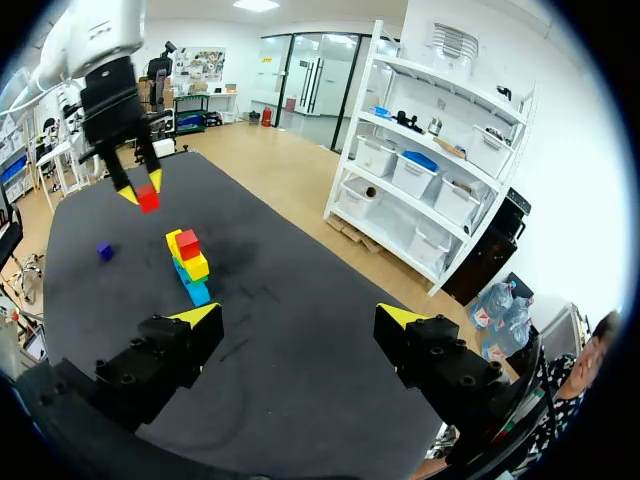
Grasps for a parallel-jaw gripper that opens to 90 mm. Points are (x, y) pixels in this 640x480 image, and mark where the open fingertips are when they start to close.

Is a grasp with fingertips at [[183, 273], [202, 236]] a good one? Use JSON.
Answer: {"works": true}

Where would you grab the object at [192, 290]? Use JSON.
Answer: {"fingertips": [[165, 257], [210, 243]]}

